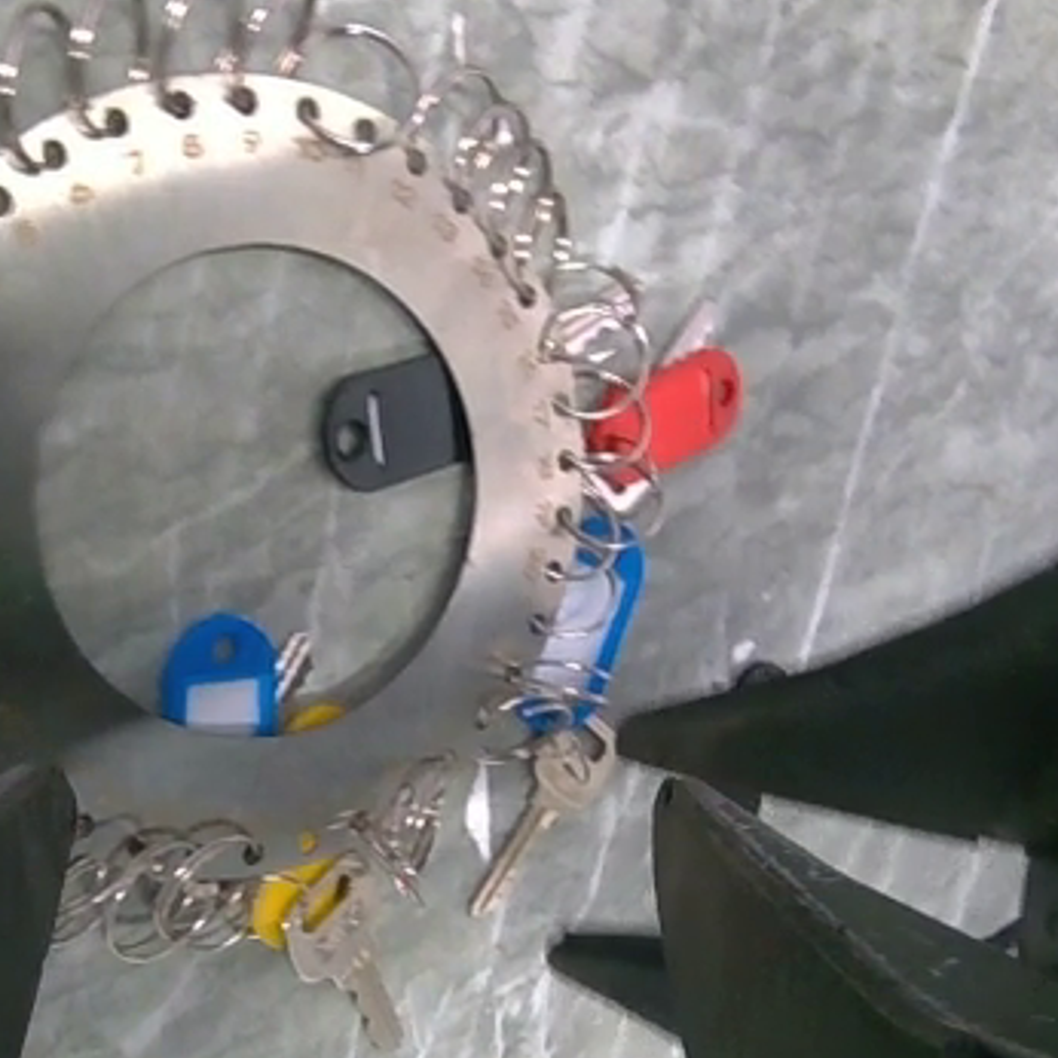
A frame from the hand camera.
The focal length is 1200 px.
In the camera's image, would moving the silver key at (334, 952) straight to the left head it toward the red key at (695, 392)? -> No
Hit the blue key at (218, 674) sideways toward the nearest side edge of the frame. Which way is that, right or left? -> Left
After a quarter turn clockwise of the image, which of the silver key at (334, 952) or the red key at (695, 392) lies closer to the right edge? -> The red key
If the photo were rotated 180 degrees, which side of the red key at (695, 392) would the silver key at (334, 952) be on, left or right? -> Right
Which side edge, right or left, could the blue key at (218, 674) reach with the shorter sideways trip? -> Left
